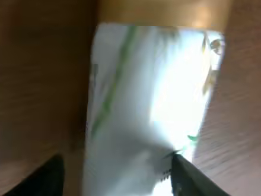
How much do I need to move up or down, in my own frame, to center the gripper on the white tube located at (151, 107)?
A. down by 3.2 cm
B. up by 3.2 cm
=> B
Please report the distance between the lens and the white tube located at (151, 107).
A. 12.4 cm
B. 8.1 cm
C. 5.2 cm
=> B
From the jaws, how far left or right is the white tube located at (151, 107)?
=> Right by 1.6 cm
